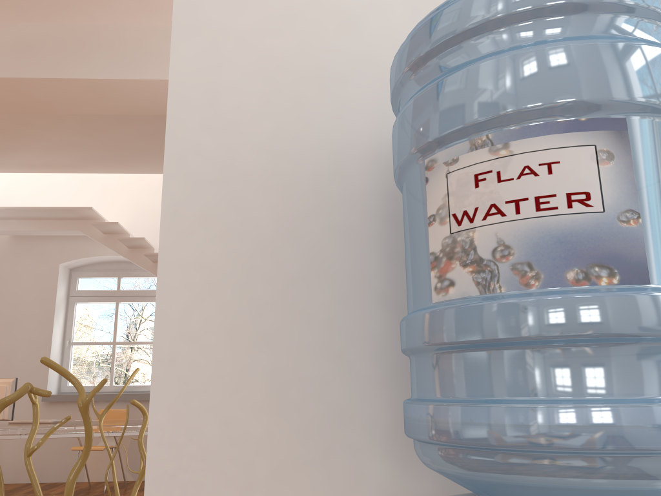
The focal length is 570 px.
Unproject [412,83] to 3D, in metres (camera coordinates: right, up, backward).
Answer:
(0.10, 0.20, -0.71)

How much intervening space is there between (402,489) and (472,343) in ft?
1.39

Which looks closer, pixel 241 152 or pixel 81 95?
pixel 241 152

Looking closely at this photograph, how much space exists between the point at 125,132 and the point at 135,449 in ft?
12.5

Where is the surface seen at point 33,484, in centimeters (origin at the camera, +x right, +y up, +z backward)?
(-57, -45, -110)

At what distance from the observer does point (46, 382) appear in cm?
699

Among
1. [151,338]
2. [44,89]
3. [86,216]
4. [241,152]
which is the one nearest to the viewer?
[241,152]

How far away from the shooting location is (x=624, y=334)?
0.50 meters

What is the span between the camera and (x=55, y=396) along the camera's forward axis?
22.5 ft

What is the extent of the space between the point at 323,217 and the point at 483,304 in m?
0.46

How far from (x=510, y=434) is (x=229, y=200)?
619mm

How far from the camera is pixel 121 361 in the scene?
29.9 feet

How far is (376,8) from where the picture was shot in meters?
1.08

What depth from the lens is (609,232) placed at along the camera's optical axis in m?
0.54

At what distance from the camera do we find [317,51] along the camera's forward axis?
1.05m

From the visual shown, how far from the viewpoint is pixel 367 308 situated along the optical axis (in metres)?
0.94

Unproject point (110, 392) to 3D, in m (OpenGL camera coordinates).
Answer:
(-2.82, -1.85, -7.32)

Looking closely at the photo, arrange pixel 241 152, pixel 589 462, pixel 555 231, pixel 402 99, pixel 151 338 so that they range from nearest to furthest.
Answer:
pixel 589 462 < pixel 555 231 < pixel 402 99 < pixel 241 152 < pixel 151 338

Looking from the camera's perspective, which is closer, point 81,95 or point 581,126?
point 581,126

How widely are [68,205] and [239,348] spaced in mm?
7416

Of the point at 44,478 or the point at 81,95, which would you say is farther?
the point at 44,478

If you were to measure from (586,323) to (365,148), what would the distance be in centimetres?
58

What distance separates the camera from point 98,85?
3760mm
